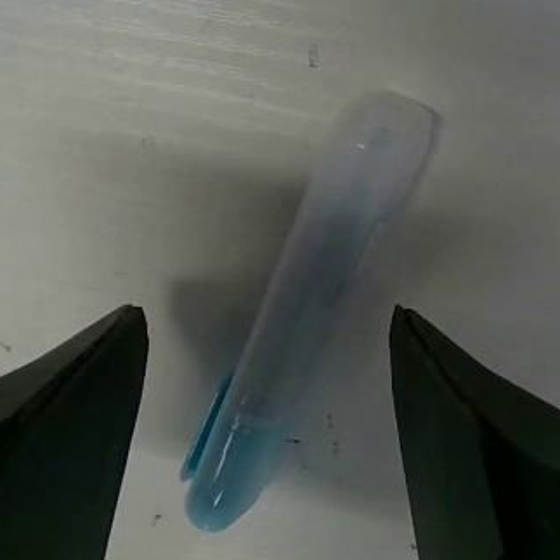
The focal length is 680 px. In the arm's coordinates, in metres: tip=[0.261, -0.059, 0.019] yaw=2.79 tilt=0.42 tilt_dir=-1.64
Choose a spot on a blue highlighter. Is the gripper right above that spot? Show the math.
Blue highlighter: at (366, 177)
Spot straight below the gripper: (274, 295)
Gap right in the image ≈ 0.020 m
Gap up in the image ≈ 0.031 m
Image right, in the arm's axes = (cos(yaw), sin(yaw)) = (cos(2.79), sin(2.79)) = (-0.939, 0.344)
Image up, in the arm's axes = (-sin(yaw), cos(yaw)) = (-0.344, -0.939)
Move = gap right * image right + gap up * image up = 0.020 * (-0.939, 0.344) + 0.031 * (-0.344, -0.939) = (-0.029, -0.022) m
New position = tip + move = (0.261, -0.059) + (-0.029, -0.022) = (0.232, -0.081) m
Length of the move = sqrt((-0.029)^2 + (-0.022)^2) = 0.036 m
Lined up (within 0.02 m)? 0.036 >= 0.02, so no
